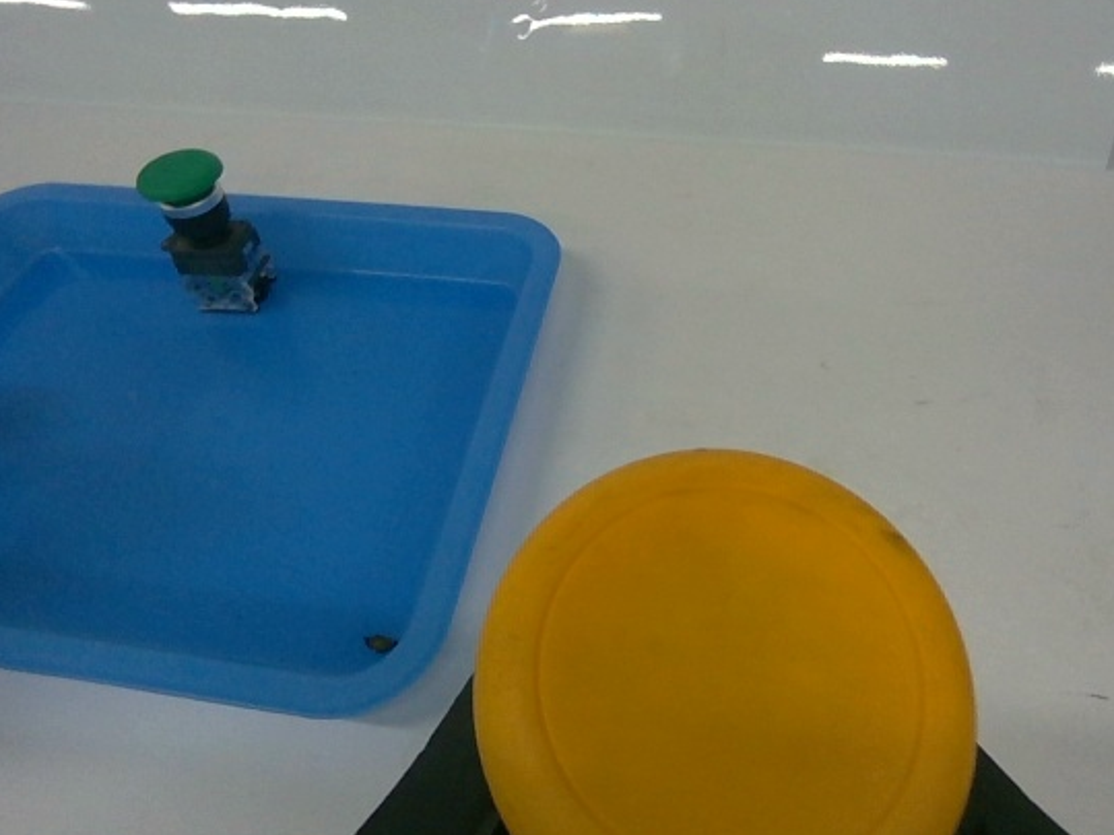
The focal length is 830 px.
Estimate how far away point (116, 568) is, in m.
0.33
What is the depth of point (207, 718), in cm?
29.2
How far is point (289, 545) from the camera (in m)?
0.33
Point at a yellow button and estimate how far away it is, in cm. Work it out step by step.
Location: (725, 673)
Edges: (475, 672), (970, 672)
Apparent size = 970 - 475 = 495 px
Actual size ≈ 3.9 cm
Depth = focal length × actual size / apparent size = 830 × 3.9 / 495 = 6.5 cm
